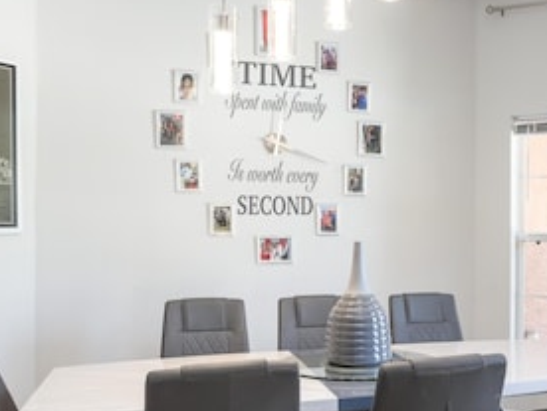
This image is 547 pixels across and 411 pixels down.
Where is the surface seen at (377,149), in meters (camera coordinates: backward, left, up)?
(-4.62, -0.68, 0.36)

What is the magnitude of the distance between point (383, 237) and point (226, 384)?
109 inches

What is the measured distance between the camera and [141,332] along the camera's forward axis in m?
4.38

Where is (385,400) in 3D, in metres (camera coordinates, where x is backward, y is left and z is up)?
(-2.04, -0.32, -0.56)

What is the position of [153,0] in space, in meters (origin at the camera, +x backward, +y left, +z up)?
(-4.43, 0.66, 1.17)

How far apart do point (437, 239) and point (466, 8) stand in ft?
5.12

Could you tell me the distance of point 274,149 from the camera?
449 cm

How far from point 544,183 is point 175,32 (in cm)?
247

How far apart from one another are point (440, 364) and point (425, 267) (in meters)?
2.68

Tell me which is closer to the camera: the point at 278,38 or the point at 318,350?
the point at 278,38

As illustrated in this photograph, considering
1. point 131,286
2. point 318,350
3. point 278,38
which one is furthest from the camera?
point 131,286

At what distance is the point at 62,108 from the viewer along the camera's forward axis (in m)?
4.35

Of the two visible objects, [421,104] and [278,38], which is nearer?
[278,38]

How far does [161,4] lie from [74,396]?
259cm

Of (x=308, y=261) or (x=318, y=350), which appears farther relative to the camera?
(x=308, y=261)

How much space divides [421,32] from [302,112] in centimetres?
97

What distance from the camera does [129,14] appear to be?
440 cm

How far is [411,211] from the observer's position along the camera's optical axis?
4.65 m

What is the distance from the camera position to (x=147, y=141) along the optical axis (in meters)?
4.41

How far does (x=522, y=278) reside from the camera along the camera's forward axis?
4.56m

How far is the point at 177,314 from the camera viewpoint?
353cm

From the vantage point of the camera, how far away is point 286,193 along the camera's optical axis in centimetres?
451

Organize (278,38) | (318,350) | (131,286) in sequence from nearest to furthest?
(278,38), (318,350), (131,286)
